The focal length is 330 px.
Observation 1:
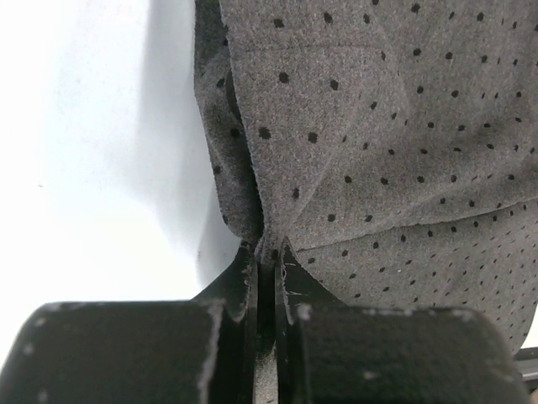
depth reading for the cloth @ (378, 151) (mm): 175
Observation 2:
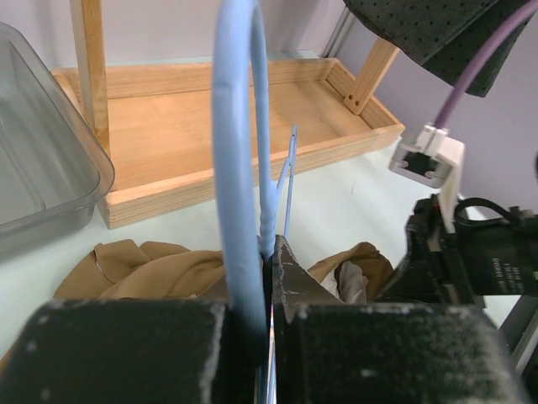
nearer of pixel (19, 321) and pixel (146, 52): pixel (19, 321)
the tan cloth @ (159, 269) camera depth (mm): 292
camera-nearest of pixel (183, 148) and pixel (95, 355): pixel (95, 355)
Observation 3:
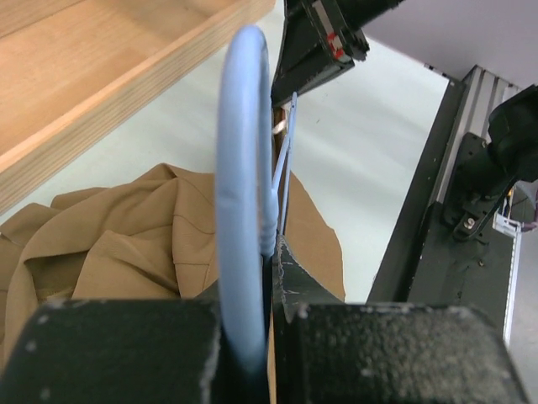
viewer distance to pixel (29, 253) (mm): 248
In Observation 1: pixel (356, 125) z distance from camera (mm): 158
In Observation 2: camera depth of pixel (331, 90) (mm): 749
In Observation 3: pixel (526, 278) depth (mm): 432
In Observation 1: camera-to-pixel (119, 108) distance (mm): 152
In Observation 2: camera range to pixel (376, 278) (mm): 355
